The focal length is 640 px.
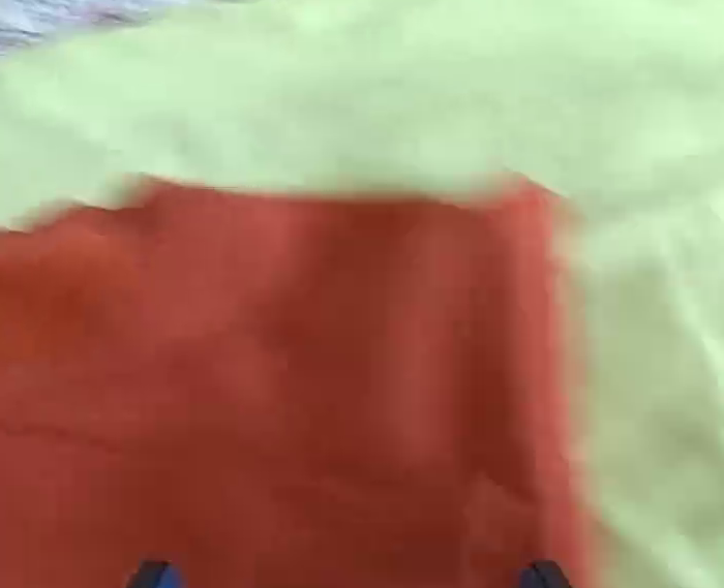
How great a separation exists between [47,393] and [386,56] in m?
0.209

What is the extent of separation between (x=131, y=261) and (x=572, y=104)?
7.40 inches

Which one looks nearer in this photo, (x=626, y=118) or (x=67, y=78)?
(x=626, y=118)

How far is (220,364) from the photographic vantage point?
20.4 centimetres

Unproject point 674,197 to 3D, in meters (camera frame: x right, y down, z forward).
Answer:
(0.111, -0.038, 0.208)

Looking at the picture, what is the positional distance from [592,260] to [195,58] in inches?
9.26

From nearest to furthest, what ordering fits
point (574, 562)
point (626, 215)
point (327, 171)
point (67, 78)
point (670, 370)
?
1. point (574, 562)
2. point (670, 370)
3. point (626, 215)
4. point (327, 171)
5. point (67, 78)

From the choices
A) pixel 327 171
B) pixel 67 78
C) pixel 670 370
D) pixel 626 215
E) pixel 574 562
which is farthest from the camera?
pixel 67 78

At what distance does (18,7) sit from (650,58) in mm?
381

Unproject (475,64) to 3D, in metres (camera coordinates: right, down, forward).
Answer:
(0.050, -0.104, 0.271)

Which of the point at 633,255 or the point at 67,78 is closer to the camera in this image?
the point at 633,255

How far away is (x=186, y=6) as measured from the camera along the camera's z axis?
343 mm

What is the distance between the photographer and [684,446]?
5.99 inches

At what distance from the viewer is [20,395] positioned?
0.218 m

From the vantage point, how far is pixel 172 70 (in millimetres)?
322

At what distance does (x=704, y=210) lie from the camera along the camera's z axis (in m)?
0.202

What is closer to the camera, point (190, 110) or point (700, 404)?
point (700, 404)

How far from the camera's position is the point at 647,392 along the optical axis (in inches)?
6.52

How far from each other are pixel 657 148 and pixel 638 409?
0.370ft

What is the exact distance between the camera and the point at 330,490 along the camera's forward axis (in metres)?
0.163

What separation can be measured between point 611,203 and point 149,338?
0.171 metres

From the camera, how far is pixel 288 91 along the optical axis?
11.49 inches

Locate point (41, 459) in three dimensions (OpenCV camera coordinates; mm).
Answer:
(-111, 53, 195)
